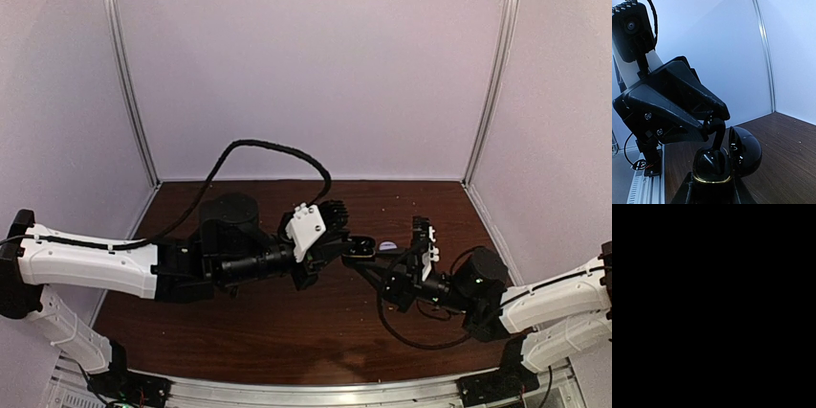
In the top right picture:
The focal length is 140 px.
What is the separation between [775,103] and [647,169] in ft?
2.75

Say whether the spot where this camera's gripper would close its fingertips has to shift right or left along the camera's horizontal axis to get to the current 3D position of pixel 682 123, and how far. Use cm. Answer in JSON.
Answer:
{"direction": "left", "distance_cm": 2.0}

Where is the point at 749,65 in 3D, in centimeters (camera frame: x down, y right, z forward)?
(-22.2, 21.6, 83.9)

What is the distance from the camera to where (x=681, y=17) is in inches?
26.52

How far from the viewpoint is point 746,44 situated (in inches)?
31.94

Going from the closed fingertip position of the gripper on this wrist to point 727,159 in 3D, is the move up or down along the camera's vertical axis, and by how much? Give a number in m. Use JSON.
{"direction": "up", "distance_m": 0.021}

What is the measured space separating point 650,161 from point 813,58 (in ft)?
2.81

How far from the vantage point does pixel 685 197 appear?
0.209ft

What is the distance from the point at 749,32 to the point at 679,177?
856mm

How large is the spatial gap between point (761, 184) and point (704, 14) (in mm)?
833

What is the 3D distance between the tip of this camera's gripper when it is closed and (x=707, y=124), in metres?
0.04

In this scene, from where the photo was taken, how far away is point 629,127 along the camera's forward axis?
13.4cm

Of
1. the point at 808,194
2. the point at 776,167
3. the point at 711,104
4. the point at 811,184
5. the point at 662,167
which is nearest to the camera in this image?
the point at 711,104

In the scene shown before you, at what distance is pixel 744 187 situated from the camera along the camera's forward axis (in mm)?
72

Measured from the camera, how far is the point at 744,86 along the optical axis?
0.85 m

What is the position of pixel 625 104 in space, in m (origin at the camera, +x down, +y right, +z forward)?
(0.002, -0.091, 0.128)

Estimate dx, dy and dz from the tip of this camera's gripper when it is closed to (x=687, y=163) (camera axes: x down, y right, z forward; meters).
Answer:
(0.184, -0.102, 0.425)

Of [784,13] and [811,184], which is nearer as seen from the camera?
[811,184]

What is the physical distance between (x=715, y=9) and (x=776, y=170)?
845mm

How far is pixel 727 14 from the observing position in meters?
0.75

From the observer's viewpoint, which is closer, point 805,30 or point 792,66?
point 805,30

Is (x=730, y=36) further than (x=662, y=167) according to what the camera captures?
Yes

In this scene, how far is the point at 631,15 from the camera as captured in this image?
92mm

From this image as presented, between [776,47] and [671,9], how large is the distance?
643mm

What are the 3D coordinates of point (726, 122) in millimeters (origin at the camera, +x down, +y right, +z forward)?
(124, 74, 846)

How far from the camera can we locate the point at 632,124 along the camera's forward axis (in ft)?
0.44

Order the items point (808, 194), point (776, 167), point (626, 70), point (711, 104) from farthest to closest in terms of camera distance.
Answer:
point (776, 167)
point (808, 194)
point (626, 70)
point (711, 104)
